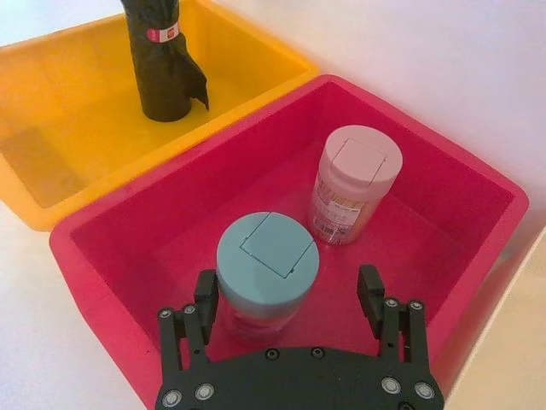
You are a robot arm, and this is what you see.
(1) If I'm looking through this camera, how far away is the blue-lidded jar @ [266, 266] (inches)? Digits only.
Solution: 6
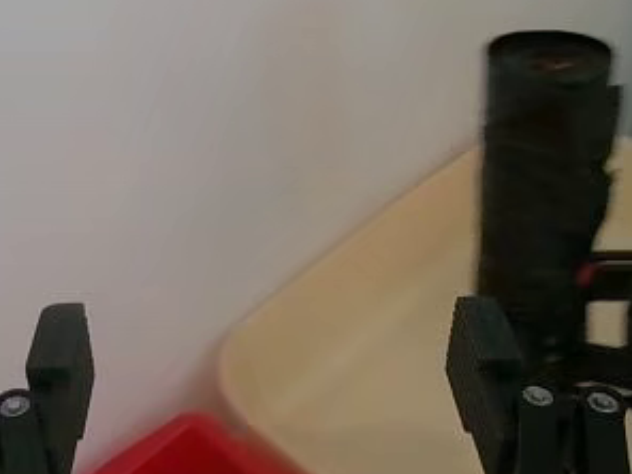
(2) If I'm looking through this camera, how far away is pixel [131, 206] (inches)? Digits only.
Solution: 16
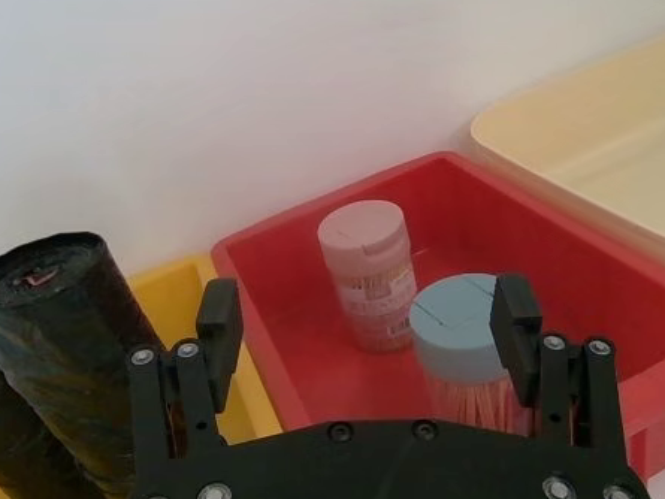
(3) If I'm looking through this camera, how far away is pixel [552, 64] (inches)? Digits only.
Solution: 19
